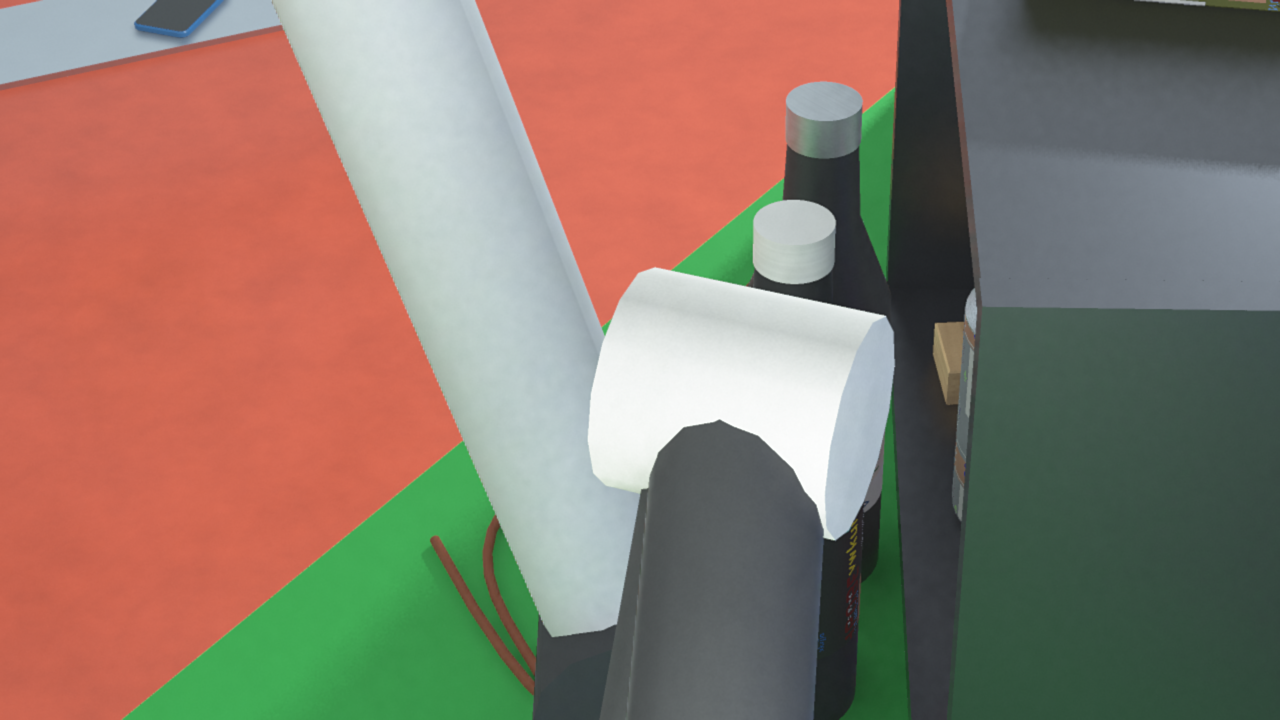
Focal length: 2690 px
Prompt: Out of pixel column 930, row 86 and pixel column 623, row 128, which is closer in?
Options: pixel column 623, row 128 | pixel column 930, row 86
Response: pixel column 930, row 86

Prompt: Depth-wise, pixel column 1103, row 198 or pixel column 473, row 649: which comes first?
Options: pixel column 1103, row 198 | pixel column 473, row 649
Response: pixel column 1103, row 198

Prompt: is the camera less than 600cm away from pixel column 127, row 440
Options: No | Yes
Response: Yes

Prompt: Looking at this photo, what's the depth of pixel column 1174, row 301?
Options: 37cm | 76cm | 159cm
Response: 76cm

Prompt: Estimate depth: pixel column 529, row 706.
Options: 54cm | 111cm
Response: 111cm

